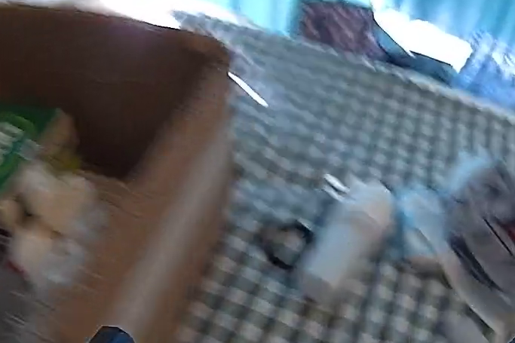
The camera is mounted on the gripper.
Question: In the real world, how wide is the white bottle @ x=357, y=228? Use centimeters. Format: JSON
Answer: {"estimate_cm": 4.0}

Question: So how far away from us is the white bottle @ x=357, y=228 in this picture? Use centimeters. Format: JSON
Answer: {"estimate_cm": 32.2}

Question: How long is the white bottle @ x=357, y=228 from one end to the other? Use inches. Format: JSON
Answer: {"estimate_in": 3.9}

